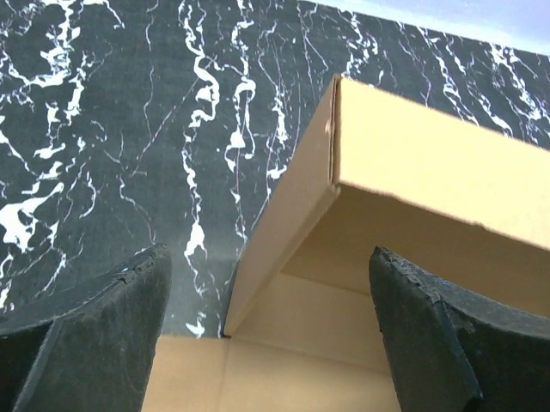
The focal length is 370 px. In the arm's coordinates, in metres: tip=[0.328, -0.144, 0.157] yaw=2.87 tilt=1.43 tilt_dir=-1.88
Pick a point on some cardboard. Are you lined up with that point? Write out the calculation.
Cardboard: pixel (406, 180)
Going straight down, the gripper lands at: (214, 332)
Gap right in the image ≈ 0.041 m
Gap up in the image ≈ 0.019 m
Image right, in the arm's axes = (cos(yaw), sin(yaw)) = (cos(2.87), sin(2.87)) = (-0.963, 0.268)
Image up, in the arm's axes = (-sin(yaw), cos(yaw)) = (-0.268, -0.963)
Move = gap right × image right + gap up × image up = 0.041 × (-0.963, 0.268) + 0.019 × (-0.268, -0.963) = (-0.045, -0.007) m
New position = tip + move = (0.328, -0.144) + (-0.045, -0.007) = (0.283, -0.151) m
Distance to move = √((-0.045)² + (-0.007)²) = 0.046 m
Lined up (within 0.02 m)? 0.046 ≥ 0.02, so no
